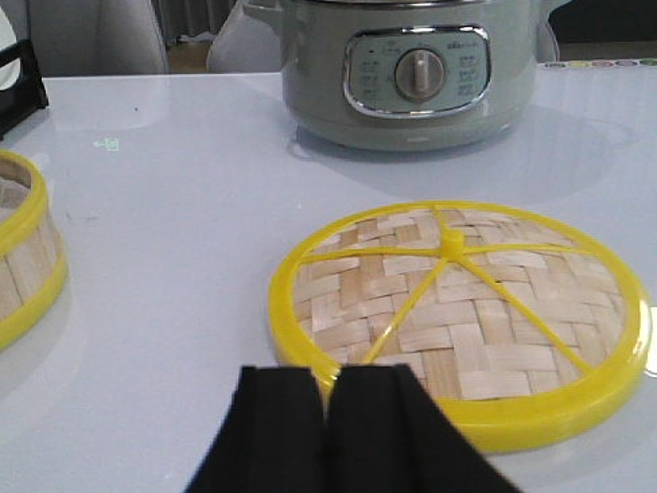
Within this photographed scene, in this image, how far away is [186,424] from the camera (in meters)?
0.34

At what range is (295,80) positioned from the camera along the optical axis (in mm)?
605

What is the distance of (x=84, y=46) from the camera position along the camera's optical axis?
3.145 ft

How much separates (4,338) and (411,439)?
1.192 ft

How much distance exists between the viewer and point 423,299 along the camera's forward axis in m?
0.36

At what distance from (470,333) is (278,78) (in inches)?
22.52

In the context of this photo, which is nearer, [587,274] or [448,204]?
[587,274]

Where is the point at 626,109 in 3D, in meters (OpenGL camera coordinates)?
(0.305, 0.140, -0.685)

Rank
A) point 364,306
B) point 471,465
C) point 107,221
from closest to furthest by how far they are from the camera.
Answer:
point 471,465
point 364,306
point 107,221

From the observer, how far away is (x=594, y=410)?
0.31 metres

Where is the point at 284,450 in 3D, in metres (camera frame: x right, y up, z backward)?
(-0.006, -0.028, -0.090)

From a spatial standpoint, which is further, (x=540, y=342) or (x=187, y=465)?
(x=540, y=342)

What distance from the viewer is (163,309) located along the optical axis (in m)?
0.42

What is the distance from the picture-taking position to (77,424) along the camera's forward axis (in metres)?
0.34

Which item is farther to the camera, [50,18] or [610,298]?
[50,18]

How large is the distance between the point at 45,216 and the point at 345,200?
0.23 m

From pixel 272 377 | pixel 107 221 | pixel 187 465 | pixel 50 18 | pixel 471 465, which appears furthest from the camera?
pixel 50 18

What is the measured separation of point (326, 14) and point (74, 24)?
0.57 m

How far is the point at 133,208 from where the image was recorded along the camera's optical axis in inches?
21.46

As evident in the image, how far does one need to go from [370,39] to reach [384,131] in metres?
0.08

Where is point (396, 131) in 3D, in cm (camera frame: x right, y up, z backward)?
(5.8, 9.9, -56.8)

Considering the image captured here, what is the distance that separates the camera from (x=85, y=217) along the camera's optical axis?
53.5cm
